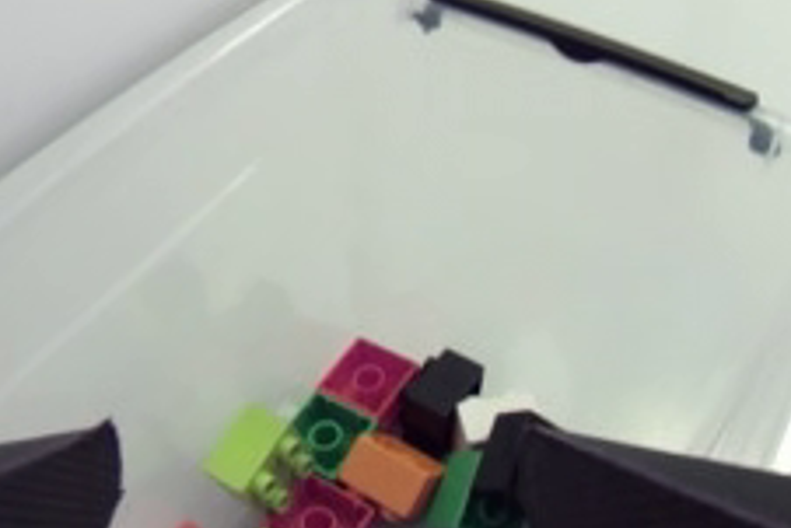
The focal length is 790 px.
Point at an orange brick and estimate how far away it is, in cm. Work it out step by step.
Location: (393, 473)
Opposite edges: (351, 449), (430, 501)
Apparent span = √((430 − 351)² + (501 − 449)²) = 95 px
True span ≈ 3.5 cm
Depth = focal length × true span ÷ apparent span = 790 × 3.5 ÷ 95 = 29.1 cm
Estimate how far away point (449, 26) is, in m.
0.234
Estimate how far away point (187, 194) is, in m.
0.234
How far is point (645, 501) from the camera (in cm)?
7.0
